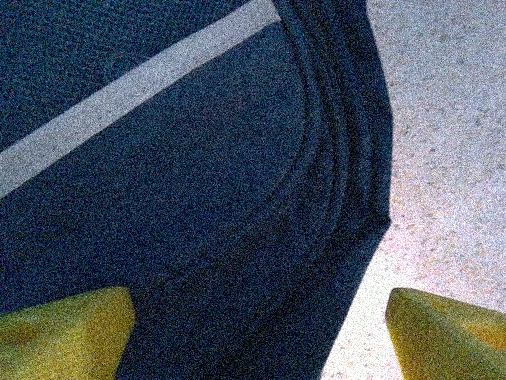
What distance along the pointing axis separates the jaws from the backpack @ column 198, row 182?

~3.0 centimetres

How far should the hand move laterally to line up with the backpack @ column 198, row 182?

Left: 2.1 centimetres

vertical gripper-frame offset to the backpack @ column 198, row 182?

Up: 2.6 centimetres

